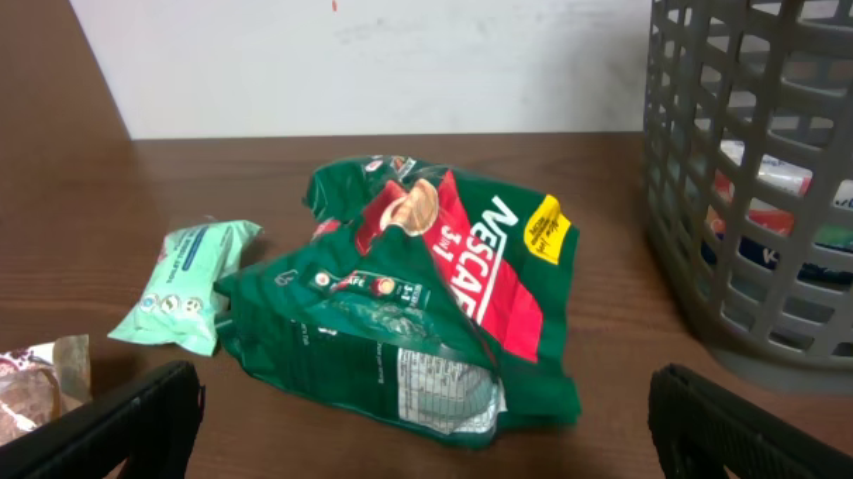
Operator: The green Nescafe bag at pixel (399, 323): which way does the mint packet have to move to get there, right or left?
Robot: Right
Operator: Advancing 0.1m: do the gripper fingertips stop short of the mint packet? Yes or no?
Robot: Yes
